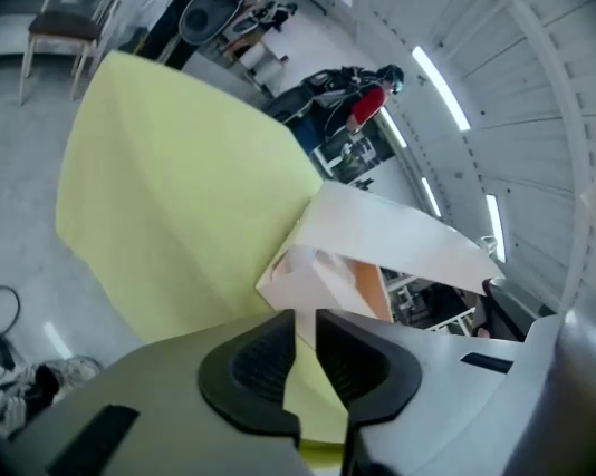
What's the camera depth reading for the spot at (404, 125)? 3.58 metres
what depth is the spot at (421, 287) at 3.48 metres
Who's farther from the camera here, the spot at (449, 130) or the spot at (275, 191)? the spot at (449, 130)
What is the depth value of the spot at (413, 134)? 3.44 metres
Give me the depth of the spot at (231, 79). 1.99 metres
